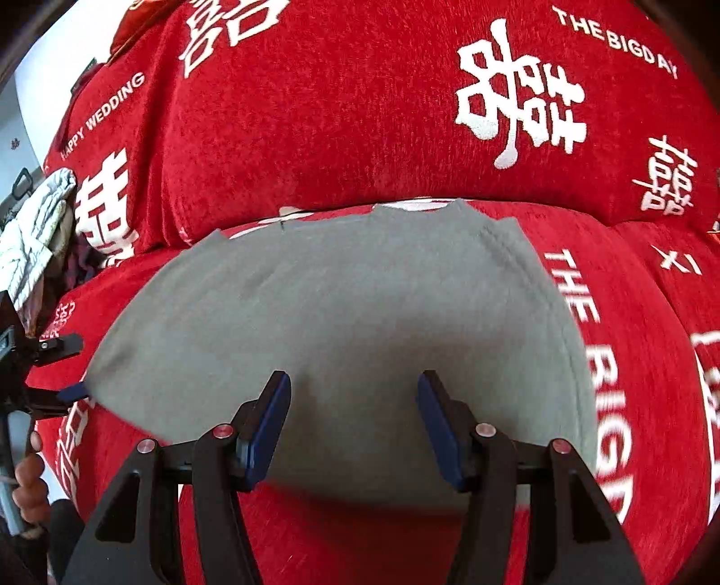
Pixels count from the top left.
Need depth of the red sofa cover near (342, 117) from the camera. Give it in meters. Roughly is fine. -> 0.27 meters
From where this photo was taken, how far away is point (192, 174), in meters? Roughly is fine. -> 0.35 meters
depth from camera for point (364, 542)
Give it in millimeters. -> 91 millimeters
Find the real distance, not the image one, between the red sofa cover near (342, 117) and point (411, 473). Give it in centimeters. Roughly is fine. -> 34 centimeters
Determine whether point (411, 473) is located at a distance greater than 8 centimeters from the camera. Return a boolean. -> true
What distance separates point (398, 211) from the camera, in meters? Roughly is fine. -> 0.30 meters
